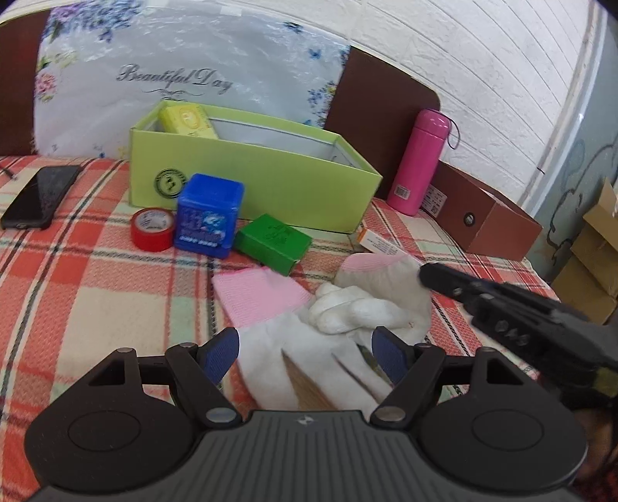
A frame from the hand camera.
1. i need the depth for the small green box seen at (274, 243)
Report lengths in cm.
Approximately 26.7 cm.
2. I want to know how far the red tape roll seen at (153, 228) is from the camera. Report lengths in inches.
Close to 9.1 in.
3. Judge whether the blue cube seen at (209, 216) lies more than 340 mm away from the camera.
No
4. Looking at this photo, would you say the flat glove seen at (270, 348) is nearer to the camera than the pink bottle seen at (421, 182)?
Yes
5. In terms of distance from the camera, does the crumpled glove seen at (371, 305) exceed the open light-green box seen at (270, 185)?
No
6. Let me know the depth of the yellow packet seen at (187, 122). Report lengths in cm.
I'd estimate 31.5 cm.
